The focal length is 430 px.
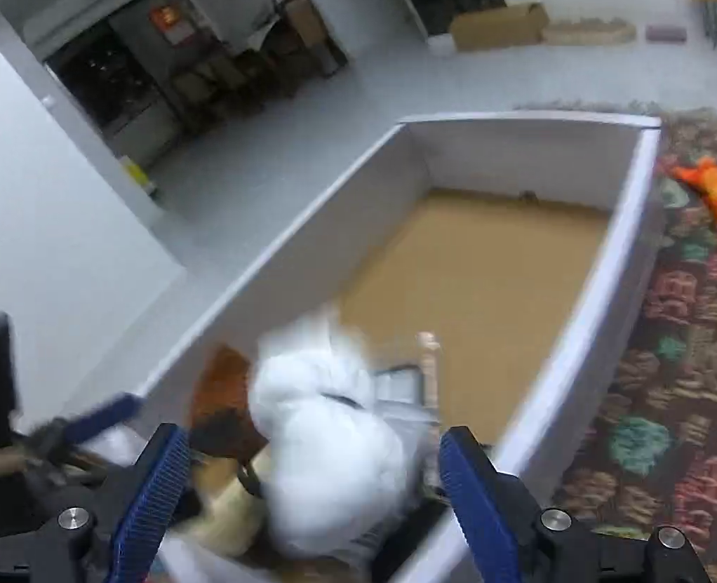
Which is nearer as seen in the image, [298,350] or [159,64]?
[298,350]

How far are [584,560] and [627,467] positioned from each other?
0.243 m

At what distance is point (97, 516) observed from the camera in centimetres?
6.4

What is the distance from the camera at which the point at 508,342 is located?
0.332 m

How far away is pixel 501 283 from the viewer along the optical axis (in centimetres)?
38.0

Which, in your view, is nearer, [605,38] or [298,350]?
[298,350]

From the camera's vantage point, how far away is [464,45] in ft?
8.834

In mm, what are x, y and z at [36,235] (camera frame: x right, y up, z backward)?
(-1130, 220, -1213)

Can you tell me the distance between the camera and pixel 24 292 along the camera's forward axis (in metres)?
1.222

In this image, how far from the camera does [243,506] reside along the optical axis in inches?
9.45

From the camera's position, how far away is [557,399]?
0.185 m

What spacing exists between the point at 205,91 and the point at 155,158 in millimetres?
872

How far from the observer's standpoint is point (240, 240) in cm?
201.3

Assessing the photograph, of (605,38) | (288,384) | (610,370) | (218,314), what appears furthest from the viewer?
(605,38)

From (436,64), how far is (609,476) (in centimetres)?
309.6

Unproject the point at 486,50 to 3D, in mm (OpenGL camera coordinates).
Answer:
(936, 1688, -2605)

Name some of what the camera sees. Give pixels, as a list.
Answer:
- brown plush [222,387]
- white bag [323,457]

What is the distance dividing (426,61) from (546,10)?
3.346 ft
